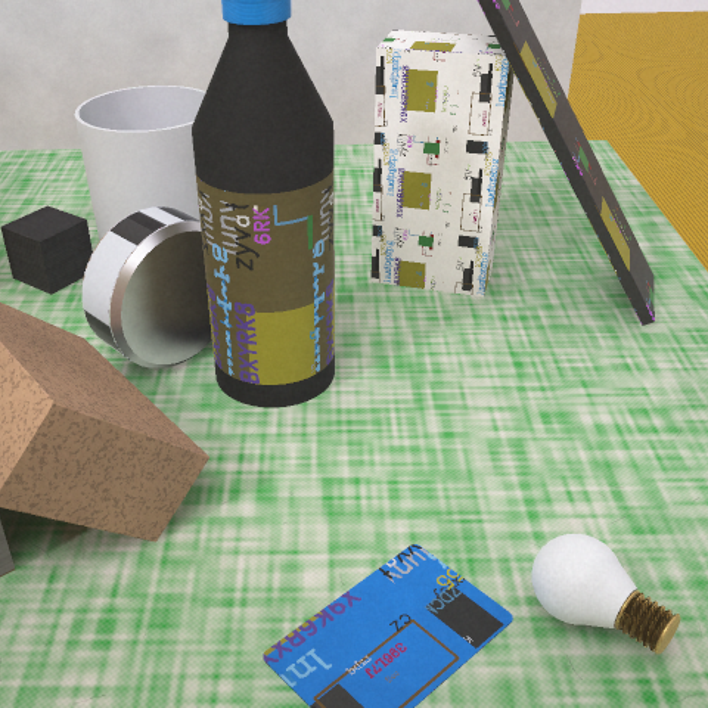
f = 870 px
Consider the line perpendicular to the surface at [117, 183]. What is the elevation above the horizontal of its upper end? 1 deg.
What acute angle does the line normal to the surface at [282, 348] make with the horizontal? 0 deg.
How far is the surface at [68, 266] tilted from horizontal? 90 deg.
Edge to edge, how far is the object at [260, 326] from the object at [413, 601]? 11.3 centimetres.
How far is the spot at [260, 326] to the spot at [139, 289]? 6.8 centimetres.
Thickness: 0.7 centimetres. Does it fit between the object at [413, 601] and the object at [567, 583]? Yes.
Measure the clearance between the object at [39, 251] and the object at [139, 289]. 9.2 centimetres.
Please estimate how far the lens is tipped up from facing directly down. 56 deg.
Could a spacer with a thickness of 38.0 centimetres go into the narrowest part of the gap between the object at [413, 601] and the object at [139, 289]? No.
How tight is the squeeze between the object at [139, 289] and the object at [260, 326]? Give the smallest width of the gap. 0.7 centimetres.
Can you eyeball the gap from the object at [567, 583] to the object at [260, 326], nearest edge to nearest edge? 15.6 centimetres.
